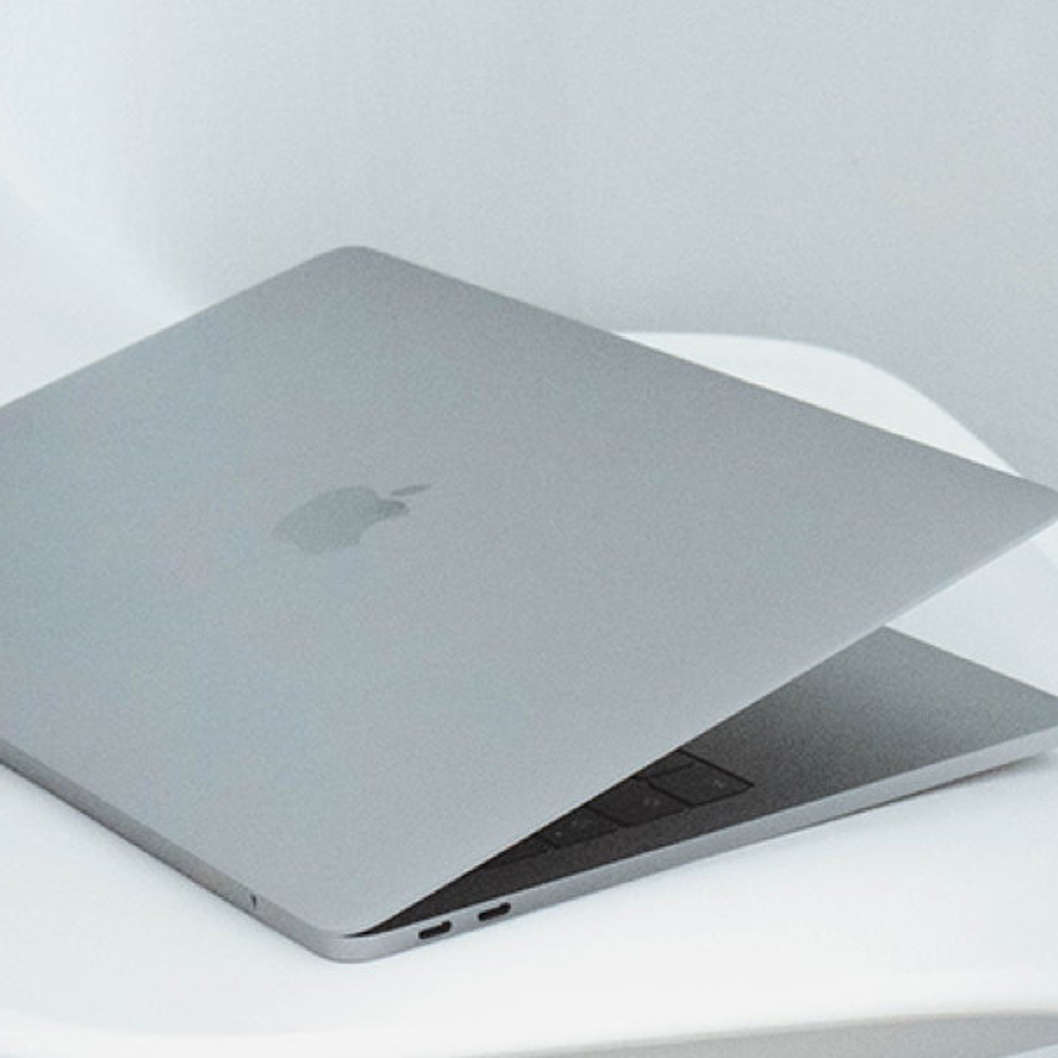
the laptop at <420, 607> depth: 41 inches
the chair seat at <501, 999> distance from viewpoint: 36 inches
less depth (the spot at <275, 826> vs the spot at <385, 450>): the spot at <275, 826>
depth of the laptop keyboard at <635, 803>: 40 inches
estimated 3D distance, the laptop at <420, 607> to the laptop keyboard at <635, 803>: 3 inches
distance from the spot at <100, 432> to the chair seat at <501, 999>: 11 inches
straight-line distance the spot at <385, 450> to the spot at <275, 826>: 7 inches
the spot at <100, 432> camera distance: 45 inches
